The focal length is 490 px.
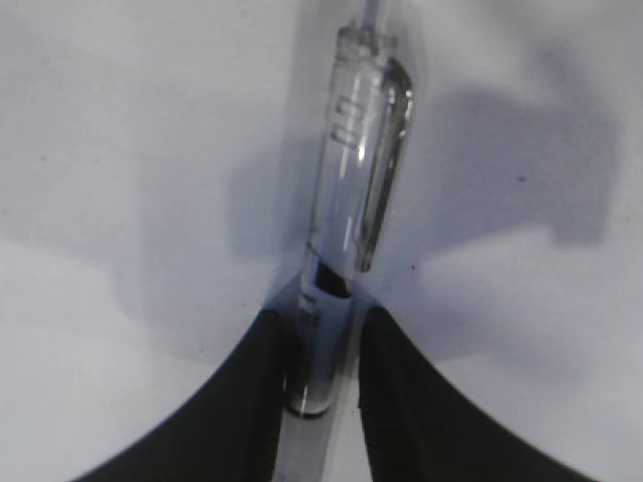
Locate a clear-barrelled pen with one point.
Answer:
(357, 161)

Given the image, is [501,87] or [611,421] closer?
[501,87]

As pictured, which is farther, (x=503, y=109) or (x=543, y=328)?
(x=543, y=328)

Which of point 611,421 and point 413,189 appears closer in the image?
point 413,189

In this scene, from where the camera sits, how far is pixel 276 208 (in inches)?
4.14

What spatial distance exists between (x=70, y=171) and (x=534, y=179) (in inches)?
3.76

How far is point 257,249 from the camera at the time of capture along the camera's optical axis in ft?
0.359

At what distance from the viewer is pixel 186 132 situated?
0.323ft

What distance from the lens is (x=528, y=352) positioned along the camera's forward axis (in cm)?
12.0

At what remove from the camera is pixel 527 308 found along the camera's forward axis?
11.5 cm

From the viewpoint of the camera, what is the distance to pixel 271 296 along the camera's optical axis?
0.375 ft

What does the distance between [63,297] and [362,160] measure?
77 millimetres

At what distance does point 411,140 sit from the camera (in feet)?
0.324

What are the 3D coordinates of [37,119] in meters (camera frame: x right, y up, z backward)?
(-0.056, 0.020, -0.098)

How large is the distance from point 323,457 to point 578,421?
67 millimetres

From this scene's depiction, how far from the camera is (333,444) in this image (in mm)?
134

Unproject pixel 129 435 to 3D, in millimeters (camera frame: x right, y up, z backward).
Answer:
(-52, -57, -134)

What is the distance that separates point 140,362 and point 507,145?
3.91 inches
